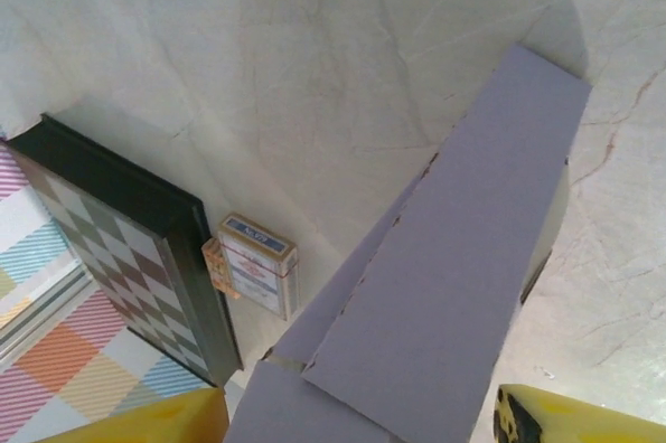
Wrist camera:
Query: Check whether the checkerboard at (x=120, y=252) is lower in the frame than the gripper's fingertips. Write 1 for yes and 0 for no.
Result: 0.
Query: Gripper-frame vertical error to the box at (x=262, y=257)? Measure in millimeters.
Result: The TCP, moving up or down in the end effector's frame to center on the box at (x=262, y=257), needs to go 75mm down.
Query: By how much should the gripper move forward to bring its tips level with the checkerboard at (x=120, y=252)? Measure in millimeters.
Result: That'd be 284mm.
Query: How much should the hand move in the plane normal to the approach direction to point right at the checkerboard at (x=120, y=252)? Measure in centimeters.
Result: It's 21.5cm left and 11.2cm down in the gripper's frame.
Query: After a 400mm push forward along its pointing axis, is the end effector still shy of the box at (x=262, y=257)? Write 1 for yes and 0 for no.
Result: 0
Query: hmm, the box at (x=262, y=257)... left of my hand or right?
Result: I'm going with left.
